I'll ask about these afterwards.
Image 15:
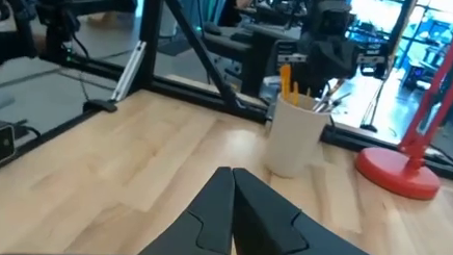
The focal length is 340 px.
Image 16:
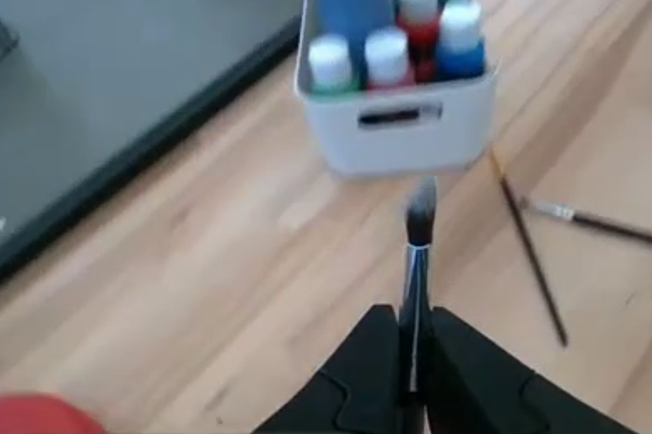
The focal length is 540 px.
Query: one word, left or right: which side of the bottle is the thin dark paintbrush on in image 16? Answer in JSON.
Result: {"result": "right"}
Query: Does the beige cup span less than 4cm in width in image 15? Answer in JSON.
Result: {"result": false}
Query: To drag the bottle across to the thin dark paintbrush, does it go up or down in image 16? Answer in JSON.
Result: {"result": "down"}
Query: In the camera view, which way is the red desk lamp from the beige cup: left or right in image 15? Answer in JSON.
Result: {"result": "right"}
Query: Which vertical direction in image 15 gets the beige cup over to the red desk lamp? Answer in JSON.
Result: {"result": "down"}
